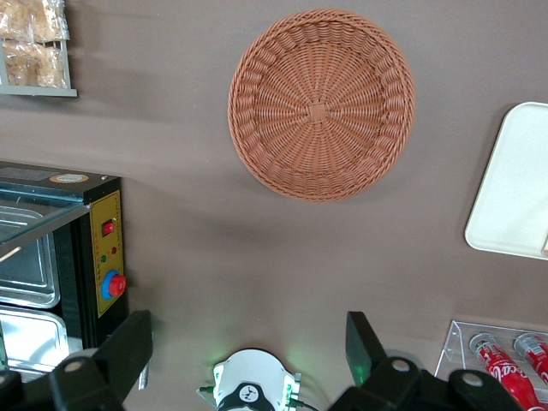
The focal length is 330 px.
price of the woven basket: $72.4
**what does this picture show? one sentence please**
a grey surface seen from above with a round woven basket, a white tray, a black machine with a yellow control panel, and some red drinks in a clear holder.

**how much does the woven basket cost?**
the woven basket costs $72.4.

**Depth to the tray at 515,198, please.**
Approximately 58.9 centimeters

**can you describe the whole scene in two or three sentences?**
a round woven basket sits near the top middle of a plain grey surface, with a white tray off to the right. on the left there's a black machine with a yellow panel, and some clear-wrapped food is in the top corner. black gripper parts and a white robot piece show along the bottom, near red drinks in a clear container.

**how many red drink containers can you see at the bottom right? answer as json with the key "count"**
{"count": 2}

